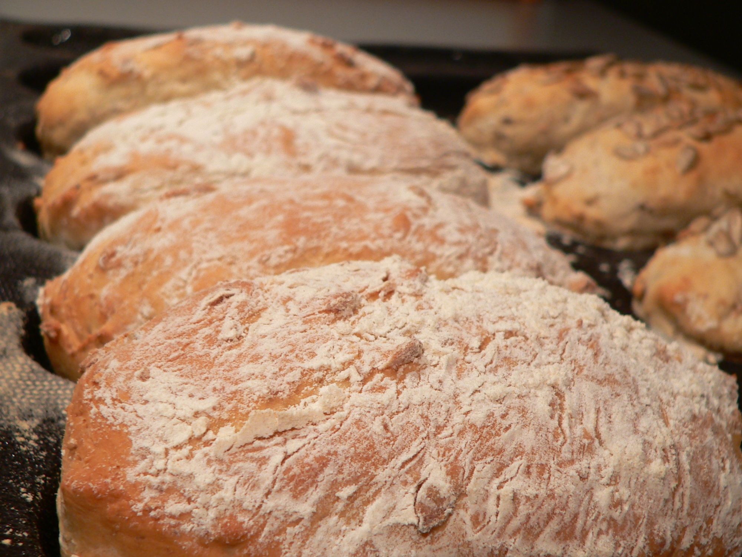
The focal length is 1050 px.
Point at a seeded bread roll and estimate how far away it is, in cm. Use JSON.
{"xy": [269, 248], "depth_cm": 25.8}
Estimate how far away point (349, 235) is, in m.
0.263
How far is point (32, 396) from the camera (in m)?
0.258
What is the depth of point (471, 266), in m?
0.265
